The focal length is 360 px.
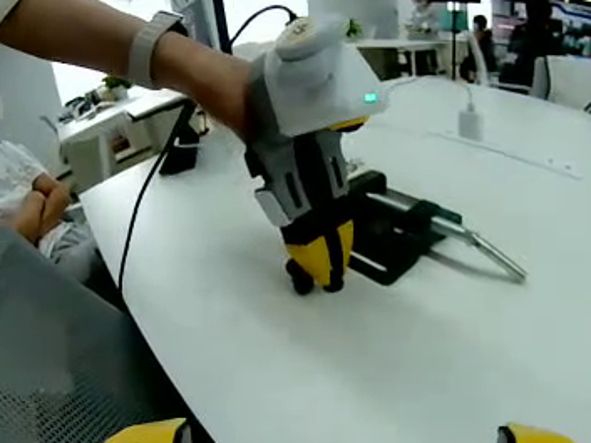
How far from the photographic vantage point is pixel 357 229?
1.102 feet

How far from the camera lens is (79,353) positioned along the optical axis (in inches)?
8.90

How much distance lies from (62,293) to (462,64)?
4.49 metres

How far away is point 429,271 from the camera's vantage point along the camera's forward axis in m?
0.30

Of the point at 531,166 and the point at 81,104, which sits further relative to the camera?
the point at 81,104

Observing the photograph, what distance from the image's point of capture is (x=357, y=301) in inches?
11.11

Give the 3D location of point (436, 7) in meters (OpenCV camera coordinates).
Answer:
(1.624, -2.721, 3.576)

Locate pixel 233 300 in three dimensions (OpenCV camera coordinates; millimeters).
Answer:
(-56, 69, 308)

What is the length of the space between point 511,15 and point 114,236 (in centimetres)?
314.0

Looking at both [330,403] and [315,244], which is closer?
[330,403]

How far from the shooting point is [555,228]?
0.32 metres

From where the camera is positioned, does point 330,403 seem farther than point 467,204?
No

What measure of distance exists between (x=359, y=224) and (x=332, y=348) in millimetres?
131

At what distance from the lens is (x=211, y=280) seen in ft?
1.10

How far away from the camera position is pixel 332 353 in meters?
0.24

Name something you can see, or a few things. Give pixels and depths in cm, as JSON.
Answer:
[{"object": "vise screw", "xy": [484, 246], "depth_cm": 27.1}, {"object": "white table", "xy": [585, 340], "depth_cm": 19.5}, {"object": "black vise", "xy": [392, 226], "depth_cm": 32.6}]

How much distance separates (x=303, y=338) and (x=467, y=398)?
127mm

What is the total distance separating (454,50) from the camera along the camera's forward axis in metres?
3.34
